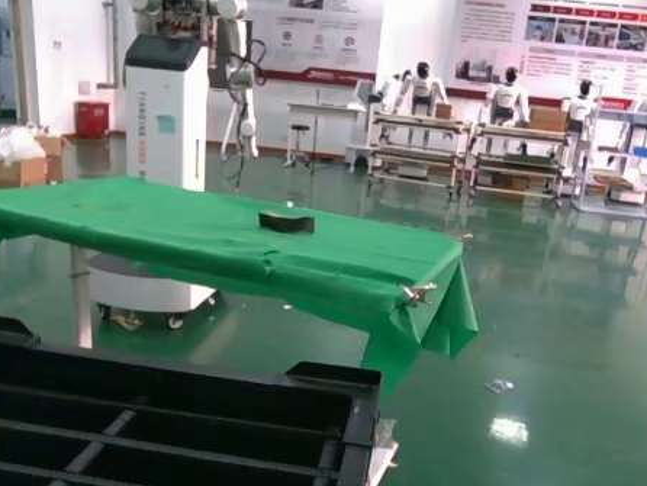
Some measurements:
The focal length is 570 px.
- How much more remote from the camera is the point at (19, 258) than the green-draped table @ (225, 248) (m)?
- ~2.41 m.
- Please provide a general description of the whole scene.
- The photo shows an indoor workshop or laboratory with a glossy floor and a cloth-draped table in the middle. A tall white machine on wheels stands behind the table, and several humanoid robots are positioned near benches along the far wall. Large informational posters are mounted on the wall.
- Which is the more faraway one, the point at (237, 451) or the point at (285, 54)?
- The point at (285, 54).
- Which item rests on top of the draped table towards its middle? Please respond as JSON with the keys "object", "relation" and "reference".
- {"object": "small dark curved item", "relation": "on", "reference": "draped table"}
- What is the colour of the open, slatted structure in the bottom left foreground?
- The open, slatted structure in the foreground is black.
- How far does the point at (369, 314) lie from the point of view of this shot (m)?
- ~0.71 m.
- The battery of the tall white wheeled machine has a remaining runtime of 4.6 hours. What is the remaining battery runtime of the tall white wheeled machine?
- The remaining battery runtime of the tall white wheeled machine is 4.6 hours.
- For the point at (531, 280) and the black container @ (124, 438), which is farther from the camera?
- The point at (531, 280).
